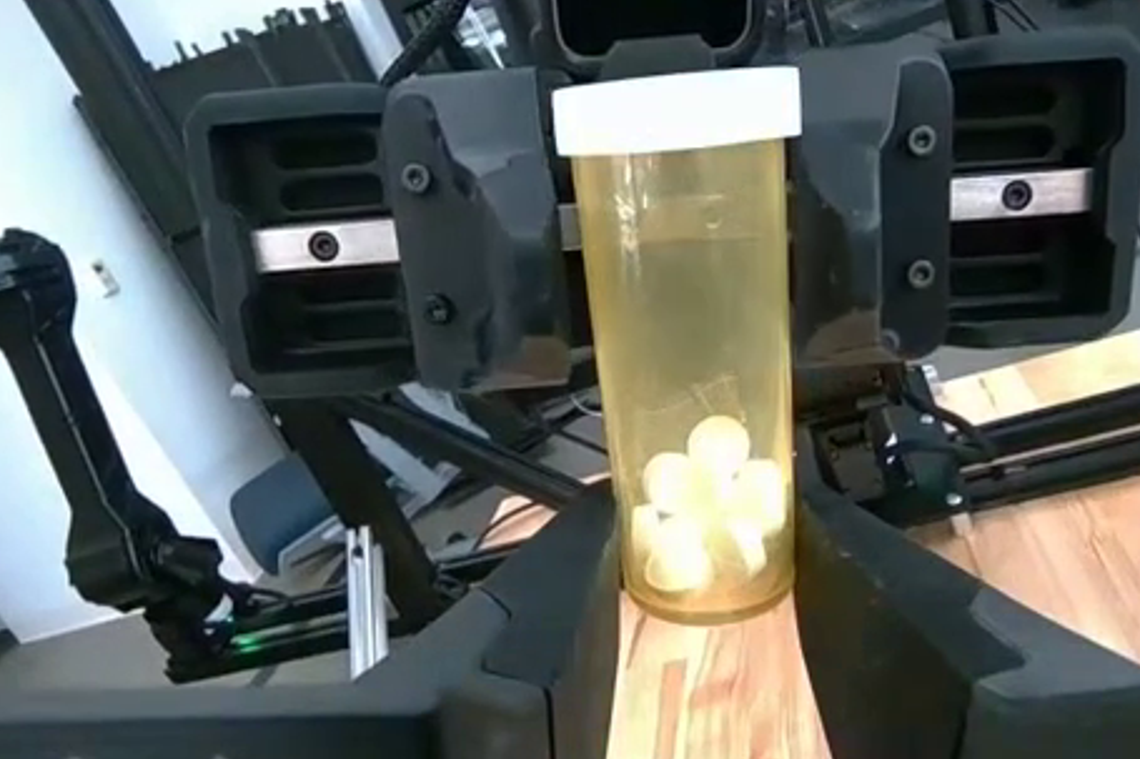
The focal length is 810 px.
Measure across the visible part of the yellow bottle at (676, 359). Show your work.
Real span ≈ 6.3 cm
Opposite edges: (676, 76), (676, 619)
Span in the image = 619 − 76 = 543 px
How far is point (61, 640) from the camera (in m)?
3.072
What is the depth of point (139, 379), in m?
2.754
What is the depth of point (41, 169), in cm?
260.4
